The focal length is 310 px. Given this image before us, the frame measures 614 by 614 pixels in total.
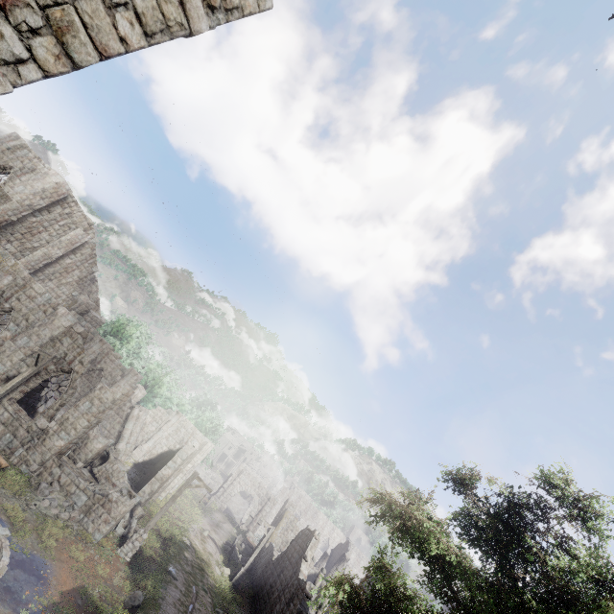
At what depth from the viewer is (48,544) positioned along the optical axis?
39.5 feet

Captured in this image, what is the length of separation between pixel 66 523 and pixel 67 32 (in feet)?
62.2

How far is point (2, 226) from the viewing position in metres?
21.6

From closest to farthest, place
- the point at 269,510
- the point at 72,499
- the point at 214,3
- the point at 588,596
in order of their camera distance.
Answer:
the point at 214,3
the point at 588,596
the point at 72,499
the point at 269,510

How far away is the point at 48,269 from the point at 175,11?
3083cm

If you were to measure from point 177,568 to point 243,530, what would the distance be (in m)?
26.8

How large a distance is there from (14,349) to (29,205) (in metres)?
11.1

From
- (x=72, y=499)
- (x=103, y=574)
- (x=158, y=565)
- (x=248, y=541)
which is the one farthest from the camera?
(x=248, y=541)

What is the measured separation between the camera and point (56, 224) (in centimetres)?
2458

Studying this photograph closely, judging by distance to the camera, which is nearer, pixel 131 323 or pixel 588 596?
pixel 588 596

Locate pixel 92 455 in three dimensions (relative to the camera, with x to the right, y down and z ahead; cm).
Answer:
(-1399, 967, 2003)

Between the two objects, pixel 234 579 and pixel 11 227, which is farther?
pixel 234 579

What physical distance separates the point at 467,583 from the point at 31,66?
14227 mm

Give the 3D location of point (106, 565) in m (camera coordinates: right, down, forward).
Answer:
(-9.09, 11.74, 13.95)

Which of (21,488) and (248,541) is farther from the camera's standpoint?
(248,541)

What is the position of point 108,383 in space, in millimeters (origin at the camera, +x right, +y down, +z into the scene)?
(-19652, 7566, 30453)

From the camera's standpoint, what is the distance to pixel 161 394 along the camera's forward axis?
40.1 meters

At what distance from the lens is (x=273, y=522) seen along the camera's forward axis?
36500 mm

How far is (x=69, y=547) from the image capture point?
13.0m

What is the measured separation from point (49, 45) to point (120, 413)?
3308 cm

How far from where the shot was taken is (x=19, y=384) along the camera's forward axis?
50.7 ft

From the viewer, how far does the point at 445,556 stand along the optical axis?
953 cm

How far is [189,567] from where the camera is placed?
66.8 ft
